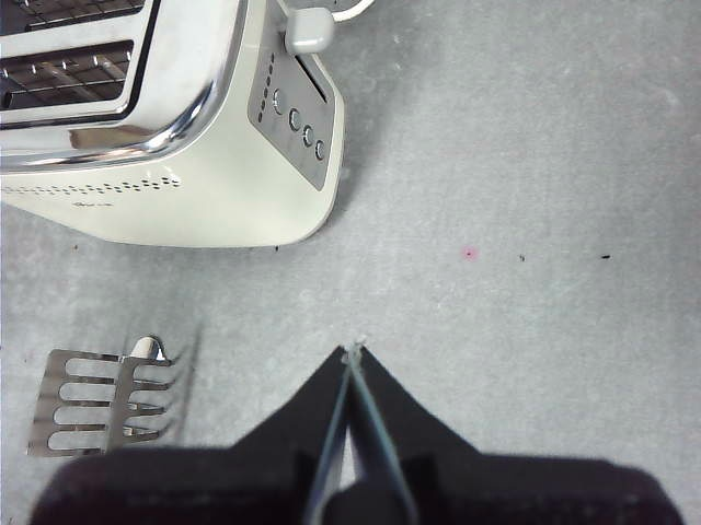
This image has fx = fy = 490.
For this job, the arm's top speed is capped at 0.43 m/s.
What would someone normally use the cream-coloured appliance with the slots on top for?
Toasting bread
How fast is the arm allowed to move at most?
0.43 m/s
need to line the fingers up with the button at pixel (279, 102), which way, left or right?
left
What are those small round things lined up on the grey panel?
Buttons
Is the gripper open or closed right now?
Closed
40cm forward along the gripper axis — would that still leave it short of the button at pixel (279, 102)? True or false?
false
